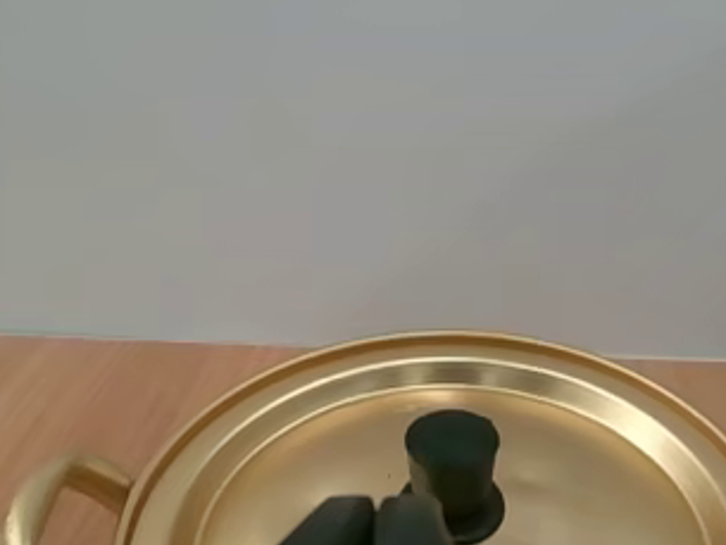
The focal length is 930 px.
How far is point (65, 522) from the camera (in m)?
0.33
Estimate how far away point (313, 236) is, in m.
0.42
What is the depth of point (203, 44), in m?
0.38
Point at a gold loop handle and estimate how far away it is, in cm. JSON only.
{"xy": [96, 479], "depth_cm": 21.8}
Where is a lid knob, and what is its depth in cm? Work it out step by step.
Position in the image: (451, 443)
Edges: (450, 409), (459, 542)
Size in the image = √((459 - 450)² + (542 - 409)²) = 133 px
Real size ≈ 3.1 cm
Depth = focal length · real size / size in the image = 930 · 3.1 / 133 = 21.7 cm
